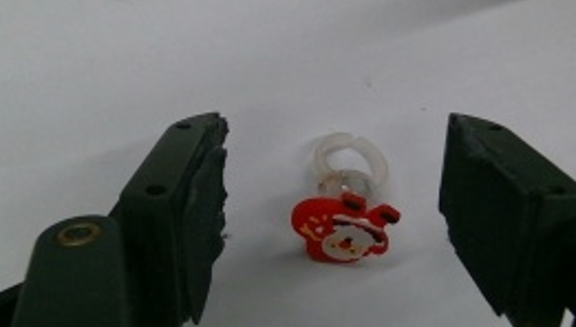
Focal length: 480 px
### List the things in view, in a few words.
Gripper jaws, Santa-like toy ring, white surface

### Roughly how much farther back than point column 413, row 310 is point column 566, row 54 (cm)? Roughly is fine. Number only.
3

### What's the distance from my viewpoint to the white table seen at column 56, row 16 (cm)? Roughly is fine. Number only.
14

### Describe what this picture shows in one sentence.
Two dark gripper jaws are open on either side of a small red Santa-like ring with a clear band, lying on a plain white surface.

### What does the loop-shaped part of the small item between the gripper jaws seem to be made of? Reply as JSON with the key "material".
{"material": "translucent plastic"}

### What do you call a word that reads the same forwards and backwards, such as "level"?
A palindrome

